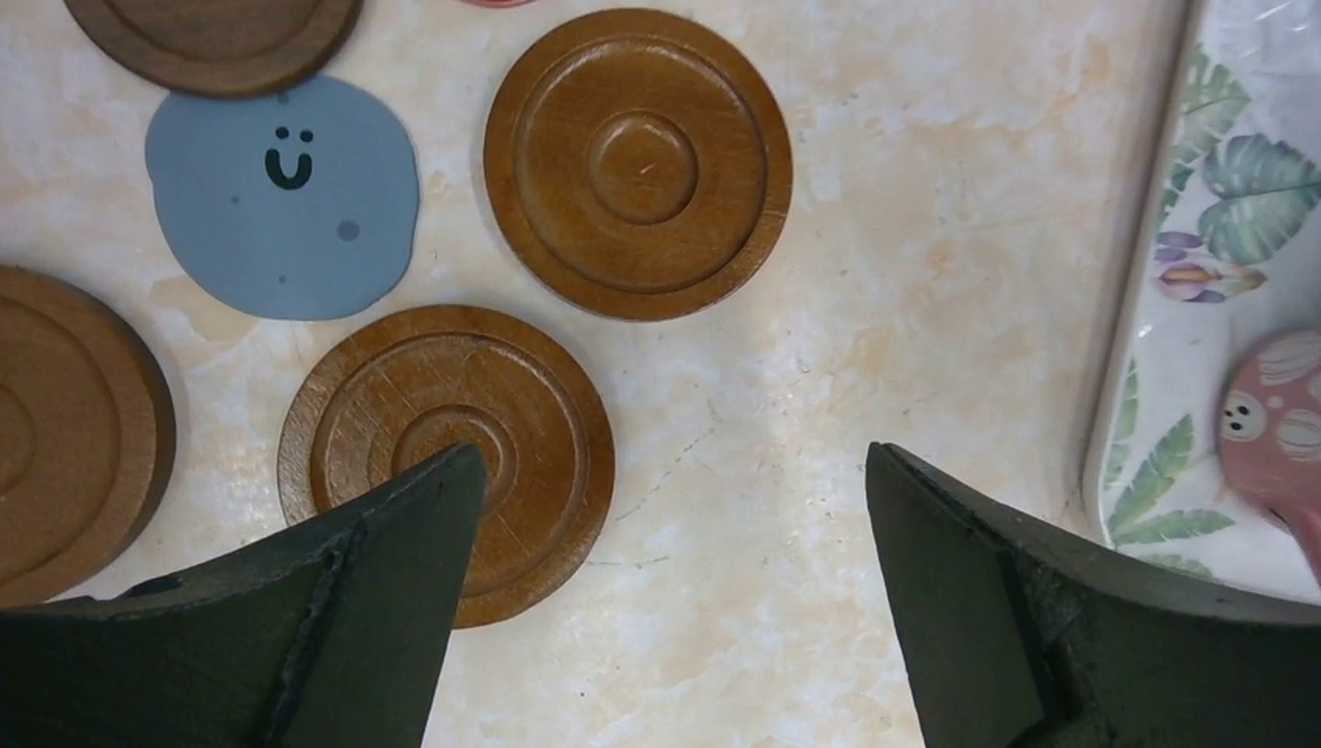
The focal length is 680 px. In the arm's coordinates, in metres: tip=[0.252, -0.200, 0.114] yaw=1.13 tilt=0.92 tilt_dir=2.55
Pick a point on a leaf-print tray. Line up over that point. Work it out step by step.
Leaf-print tray: pixel (1226, 257)
Going straight down, the gripper lands at: (618, 437)
Error right in the picture ≈ 0.261 m
Error up in the picture ≈ 0.077 m
Picture right, in the arm's axes = (cos(yaw), sin(yaw)) = (cos(1.13), sin(1.13)) = (0.427, 0.904)
Picture up, in the arm's axes = (-sin(yaw), cos(yaw)) = (-0.904, 0.427)
Move = error right * picture right + error up * picture up = 0.261 * (0.427, 0.904) + 0.077 * (-0.904, 0.427) = (0.042, 0.269) m
New position = tip + move = (0.252, -0.200) + (0.042, 0.269) = (0.294, 0.069) m
Length of the move = sqrt(0.042^2 + 0.269^2) = 0.272 m
Lined up already (within 0.02 m)? 0.272 >= 0.02, so no
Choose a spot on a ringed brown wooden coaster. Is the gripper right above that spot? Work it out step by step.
Ringed brown wooden coaster: pixel (84, 393)
Going straight down, the gripper lands at: (618, 437)
Error right in the picture ≈ -0.167 m
Error up in the picture ≈ 0.014 m
Picture right, in the arm's axes = (cos(yaw), sin(yaw)) = (cos(1.13), sin(1.13)) = (0.427, 0.904)
Picture up, in the arm's axes = (-sin(yaw), cos(yaw)) = (-0.904, 0.427)
Move = error right * picture right + error up * picture up = -0.167 * (0.427, 0.904) + 0.014 * (-0.904, 0.427) = (-0.084, -0.145) m
New position = tip + move = (0.252, -0.200) + (-0.084, -0.145) = (0.168, -0.345) m
Length of the move = sqrt((-0.084)^2 + (-0.145)^2) = 0.168 m
Lined up (within 0.02 m)? 0.168 >= 0.02, so no
